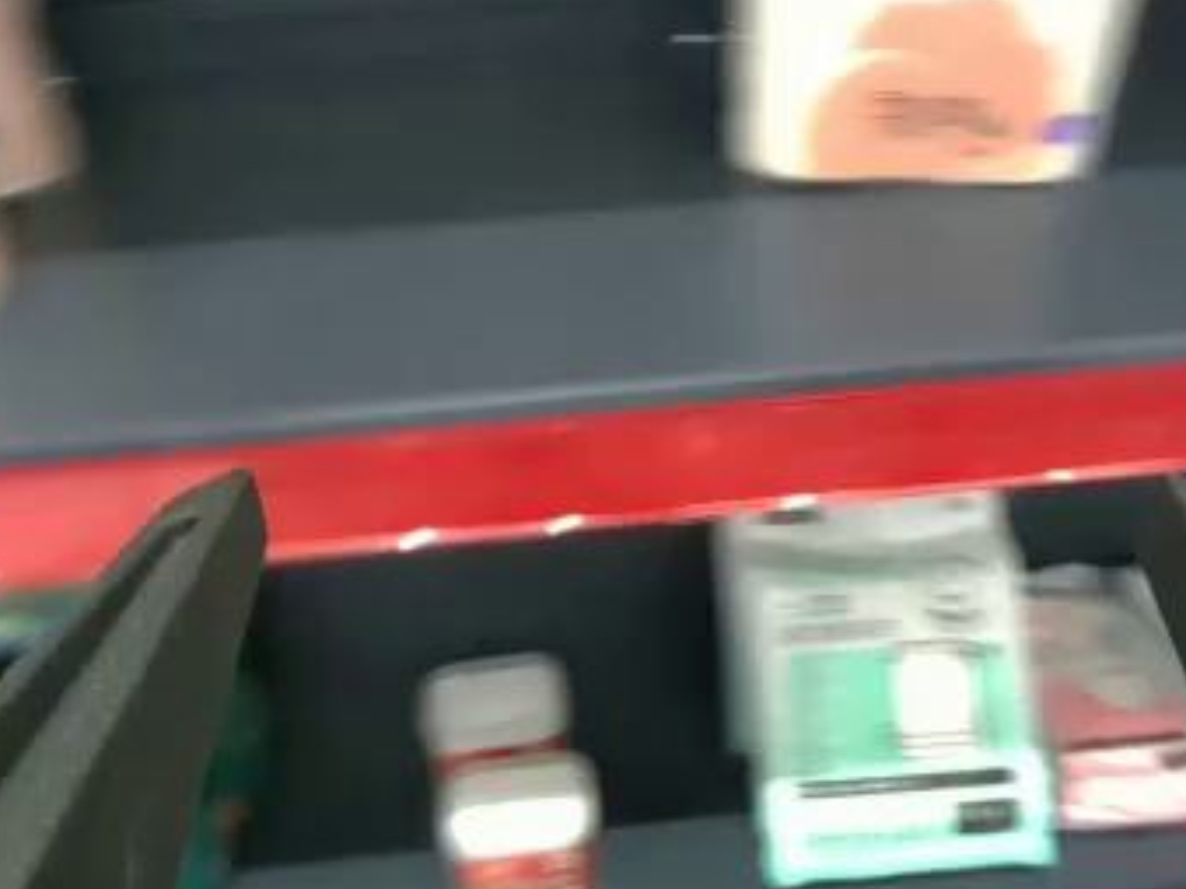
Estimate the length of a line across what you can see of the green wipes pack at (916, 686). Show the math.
True size ≈ 18.0 cm
Edge pixels: (732, 703), (1028, 676)
Size in pixels = √((1028 - 732)² + (703 - 676)²) = 297 px
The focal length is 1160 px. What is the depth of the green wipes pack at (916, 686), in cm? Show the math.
Distance from the camera = focal length · true size / size in pixels = 1160 · 18.0 / 297 = 70.3 cm
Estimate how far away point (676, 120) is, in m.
0.533
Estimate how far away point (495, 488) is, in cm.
37.3
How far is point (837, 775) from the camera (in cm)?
67.3
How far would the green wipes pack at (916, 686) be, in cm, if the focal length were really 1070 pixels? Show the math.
Distance from the camera = focal length · true size / size in pixels = 1070 · 18.0 / 297 = 64.8 cm
